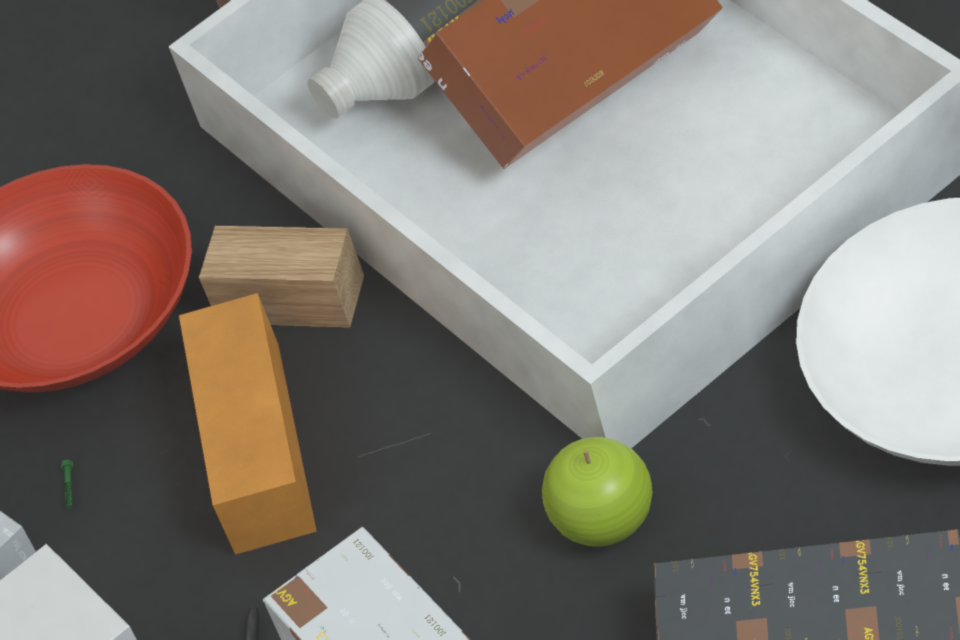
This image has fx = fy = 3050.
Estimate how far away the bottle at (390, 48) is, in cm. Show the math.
Physical size ≈ 6.0 cm
Opposite edges: (345, 20), (426, 70)
Apparent size = sqrt((426 - 345)^2 + (70 - 20)^2) = 95 px
Distance = focal length * physical size / apparent size = 3050 * 6.0 / 95 = 192.6 cm
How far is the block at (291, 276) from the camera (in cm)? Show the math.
Physical size ≈ 9.8 cm
Opposite edges: (200, 274), (362, 278)
Apparent size = sqrt((362 - 200)^2 + (278 - 274)^2) = 162 px
Distance = focal length * physical size / apparent size = 3050 * 9.8 / 162 = 184.5 cm
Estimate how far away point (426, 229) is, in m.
1.859
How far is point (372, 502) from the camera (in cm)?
174.2
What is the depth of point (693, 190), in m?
1.837
